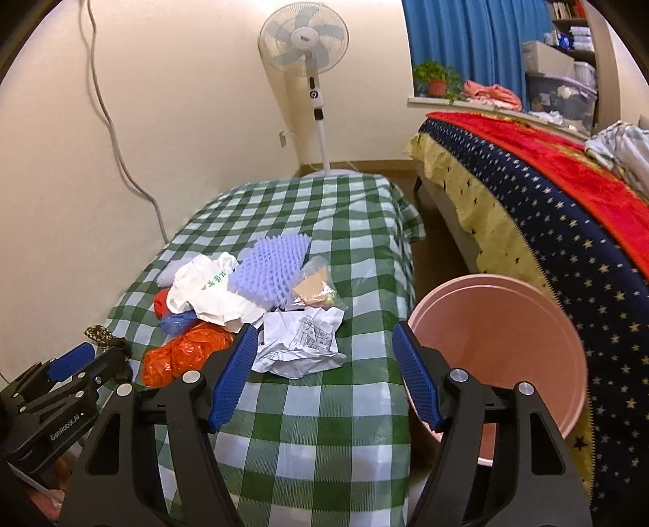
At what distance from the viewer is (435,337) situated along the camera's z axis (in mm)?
325

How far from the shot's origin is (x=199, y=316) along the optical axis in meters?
0.235

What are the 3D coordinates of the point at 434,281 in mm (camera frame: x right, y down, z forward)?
(361, 48, 763)

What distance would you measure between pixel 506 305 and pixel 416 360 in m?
0.306

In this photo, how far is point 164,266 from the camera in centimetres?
38.0

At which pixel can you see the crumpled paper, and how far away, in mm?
(302, 341), 215 mm

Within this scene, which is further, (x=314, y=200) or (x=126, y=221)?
(x=314, y=200)

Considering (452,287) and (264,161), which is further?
(264,161)

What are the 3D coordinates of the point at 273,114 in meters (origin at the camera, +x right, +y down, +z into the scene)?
(-0.261, -0.783, 1.099)

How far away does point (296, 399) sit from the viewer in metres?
0.197

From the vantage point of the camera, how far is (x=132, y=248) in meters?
0.384

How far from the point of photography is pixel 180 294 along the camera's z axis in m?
0.260

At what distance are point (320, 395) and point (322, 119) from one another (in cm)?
135.4

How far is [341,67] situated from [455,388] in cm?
160.8

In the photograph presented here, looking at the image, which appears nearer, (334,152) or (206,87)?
(206,87)

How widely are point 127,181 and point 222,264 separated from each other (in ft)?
0.954

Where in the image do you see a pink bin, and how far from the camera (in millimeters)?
(499, 357), 321 millimeters

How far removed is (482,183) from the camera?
0.439m

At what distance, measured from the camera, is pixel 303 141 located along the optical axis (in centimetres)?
146.9
